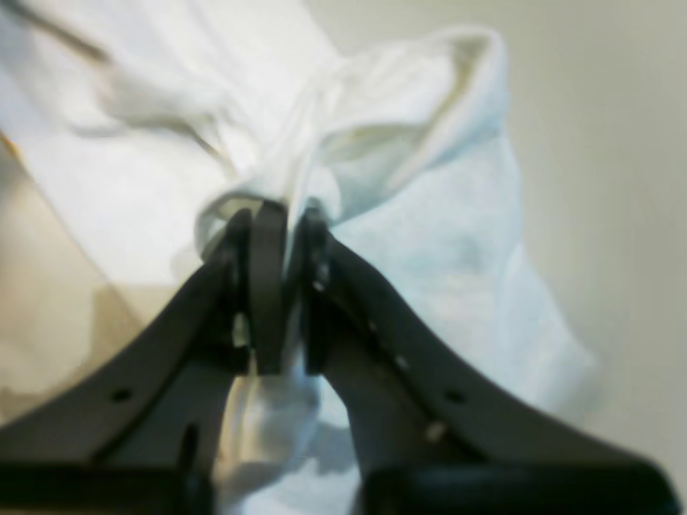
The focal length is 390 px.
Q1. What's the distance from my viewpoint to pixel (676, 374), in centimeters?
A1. The depth is 29.1 cm.

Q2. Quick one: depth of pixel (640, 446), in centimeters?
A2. Somewhere near 28.1 cm.

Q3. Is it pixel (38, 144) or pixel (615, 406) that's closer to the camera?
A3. Pixel (38, 144) is closest.

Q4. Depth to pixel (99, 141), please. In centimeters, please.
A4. Its depth is about 22.1 cm.

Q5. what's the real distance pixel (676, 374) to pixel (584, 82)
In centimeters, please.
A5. I'd say 21.4 cm.

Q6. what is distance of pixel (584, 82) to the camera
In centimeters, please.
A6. Around 29.0 cm.

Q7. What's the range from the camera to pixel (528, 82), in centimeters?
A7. Depth: 28.1 cm.

